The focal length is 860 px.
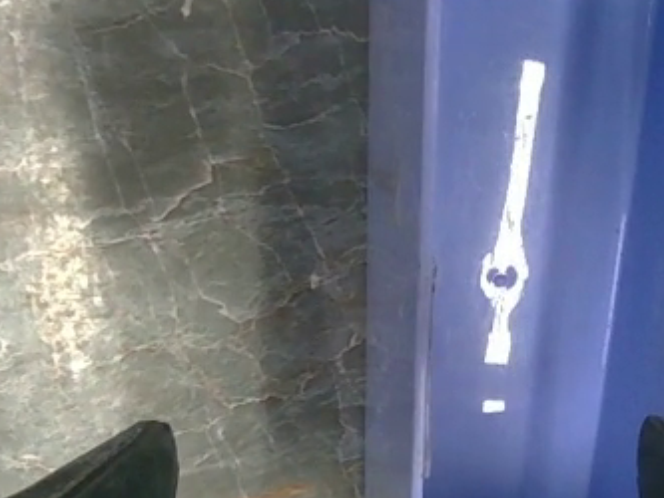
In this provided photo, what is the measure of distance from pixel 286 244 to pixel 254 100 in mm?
36

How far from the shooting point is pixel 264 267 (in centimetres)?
21.9

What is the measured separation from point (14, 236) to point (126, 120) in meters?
0.038

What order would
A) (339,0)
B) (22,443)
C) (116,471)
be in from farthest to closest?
(22,443) → (339,0) → (116,471)

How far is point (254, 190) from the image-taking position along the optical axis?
21.2cm

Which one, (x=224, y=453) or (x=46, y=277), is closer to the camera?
(x=46, y=277)

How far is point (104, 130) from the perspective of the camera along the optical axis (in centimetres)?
20.3

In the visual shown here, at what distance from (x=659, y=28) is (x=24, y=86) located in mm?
148

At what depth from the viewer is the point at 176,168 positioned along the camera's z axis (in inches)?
8.18

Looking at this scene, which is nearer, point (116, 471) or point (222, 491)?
point (116, 471)

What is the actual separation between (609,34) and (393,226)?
83mm

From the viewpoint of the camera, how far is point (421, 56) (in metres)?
0.135

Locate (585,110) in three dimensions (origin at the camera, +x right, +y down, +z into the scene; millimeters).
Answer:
(64, -35, 216)

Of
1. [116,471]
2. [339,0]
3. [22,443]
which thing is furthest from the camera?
[22,443]

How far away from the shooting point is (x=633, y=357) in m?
0.226

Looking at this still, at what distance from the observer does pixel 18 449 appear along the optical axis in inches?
8.91

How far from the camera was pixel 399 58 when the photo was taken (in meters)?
0.157

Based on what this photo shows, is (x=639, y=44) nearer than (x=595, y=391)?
Yes

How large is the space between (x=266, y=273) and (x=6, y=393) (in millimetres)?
71

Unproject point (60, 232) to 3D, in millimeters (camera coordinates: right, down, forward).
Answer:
(-63, -3, 209)

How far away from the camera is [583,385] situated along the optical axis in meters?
0.243

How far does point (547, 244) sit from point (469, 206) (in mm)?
25

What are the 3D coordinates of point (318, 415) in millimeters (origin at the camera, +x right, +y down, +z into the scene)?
(-3, 46, 236)
